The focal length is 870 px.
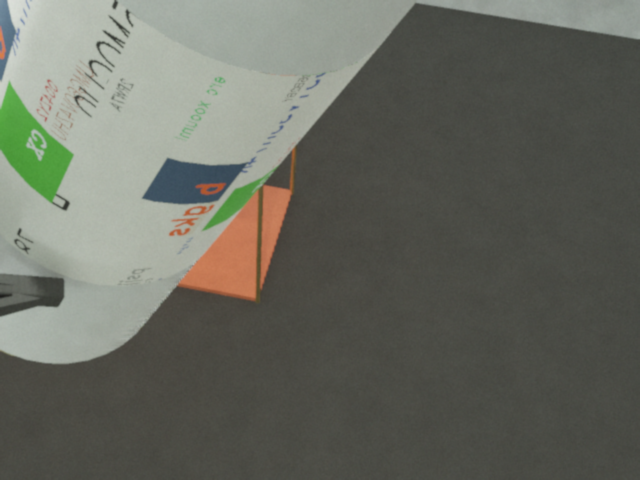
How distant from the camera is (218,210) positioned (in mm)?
242

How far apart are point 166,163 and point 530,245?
1623 mm

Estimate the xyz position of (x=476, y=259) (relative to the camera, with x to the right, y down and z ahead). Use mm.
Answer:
(310, 39, 1727)

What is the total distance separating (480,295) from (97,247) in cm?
146.6

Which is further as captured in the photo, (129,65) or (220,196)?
(220,196)

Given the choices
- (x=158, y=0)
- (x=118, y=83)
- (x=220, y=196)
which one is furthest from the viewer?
(x=220, y=196)

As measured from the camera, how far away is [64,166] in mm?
219

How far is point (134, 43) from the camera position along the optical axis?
177 millimetres

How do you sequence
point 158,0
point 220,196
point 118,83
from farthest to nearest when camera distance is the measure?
1. point 220,196
2. point 118,83
3. point 158,0

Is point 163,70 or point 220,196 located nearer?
point 163,70

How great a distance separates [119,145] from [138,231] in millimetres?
40

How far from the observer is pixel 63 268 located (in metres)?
0.261

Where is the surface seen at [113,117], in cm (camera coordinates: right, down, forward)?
(-4.7, -2.8, 19.7)

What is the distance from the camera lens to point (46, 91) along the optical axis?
8.00 inches

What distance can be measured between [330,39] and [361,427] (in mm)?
1317

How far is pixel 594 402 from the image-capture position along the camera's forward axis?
1.510m

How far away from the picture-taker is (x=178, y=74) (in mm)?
181

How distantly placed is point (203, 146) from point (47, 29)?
0.139 feet

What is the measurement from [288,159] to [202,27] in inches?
68.18

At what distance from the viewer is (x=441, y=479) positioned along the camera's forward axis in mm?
1387

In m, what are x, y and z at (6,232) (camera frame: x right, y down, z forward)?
(-0.093, -0.002, 0.258)

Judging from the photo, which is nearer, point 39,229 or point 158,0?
point 158,0

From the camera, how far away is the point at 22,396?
1438mm
